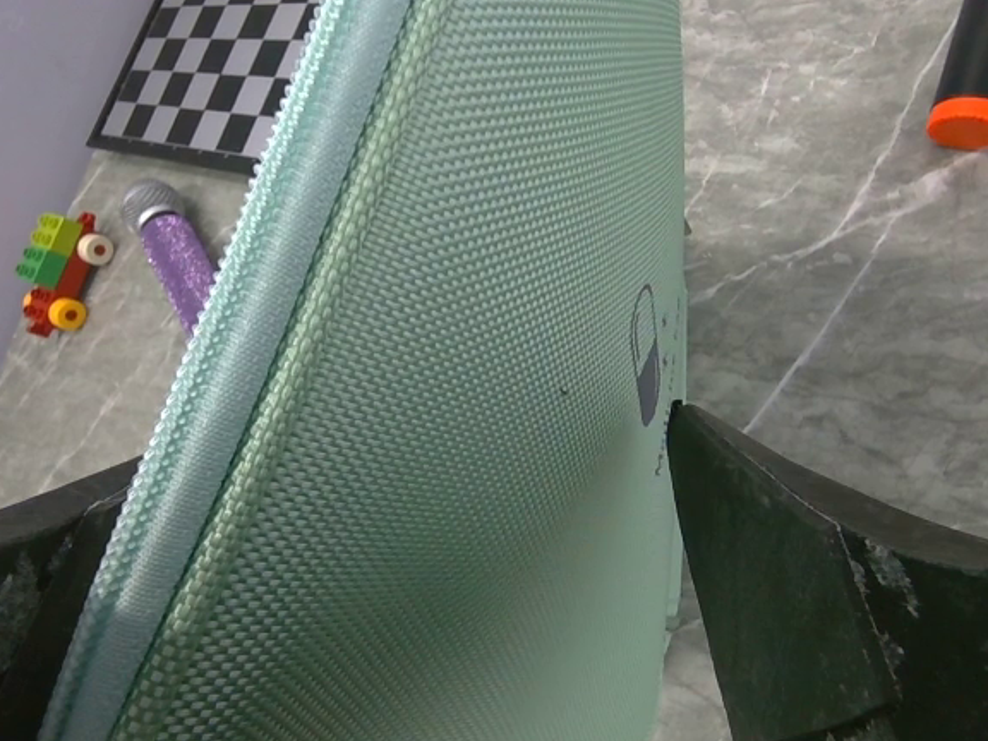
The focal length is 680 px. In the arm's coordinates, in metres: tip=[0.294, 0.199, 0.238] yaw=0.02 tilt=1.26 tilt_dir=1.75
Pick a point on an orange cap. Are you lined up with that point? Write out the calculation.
Orange cap: pixel (966, 122)
Spot straight below the gripper: (694, 508)
Error right in the picture ~ 0.145 m
Error up in the picture ~ 0.166 m
Picture right, in the arm's axes = (cos(yaw), sin(yaw)) = (cos(0.02), sin(0.02)) = (1.000, 0.020)
Picture up, in the arm's axes = (-sin(yaw), cos(yaw)) = (-0.020, 1.000)
Move = error right * picture right + error up * picture up = 0.145 * (1.000, 0.020) + 0.166 * (-0.020, 1.000) = (0.142, 0.169) m
Target = tip + move = (0.294, 0.199) + (0.142, 0.169) = (0.436, 0.368) m
Length of the move = sqrt(0.142**2 + 0.169**2) = 0.221 m
Lined up (within 0.02 m)? 0.221 >= 0.02, so no
